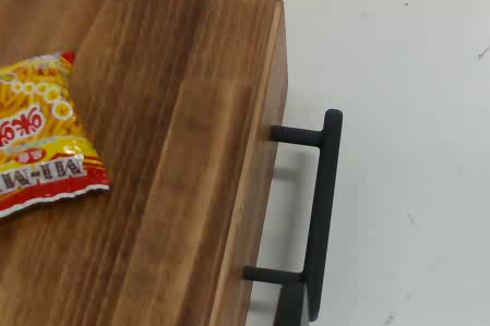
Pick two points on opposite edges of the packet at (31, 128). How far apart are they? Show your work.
Physical size ≈ 8.9 cm
Edges: (14, 63), (51, 201)
Apparent size = sqrt((51 - 14)^2 + (201 - 63)^2) = 143 px
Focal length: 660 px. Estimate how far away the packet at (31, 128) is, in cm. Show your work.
Distance from the camera = focal length * physical size / apparent size = 660 * 8.9 / 143 = 41.1 cm
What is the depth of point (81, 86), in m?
0.439
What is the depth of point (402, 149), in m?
0.585
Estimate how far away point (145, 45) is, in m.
0.461
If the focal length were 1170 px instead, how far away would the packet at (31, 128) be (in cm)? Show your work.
Distance from the camera = focal length * physical size / apparent size = 1170 * 8.9 / 143 = 72.8 cm
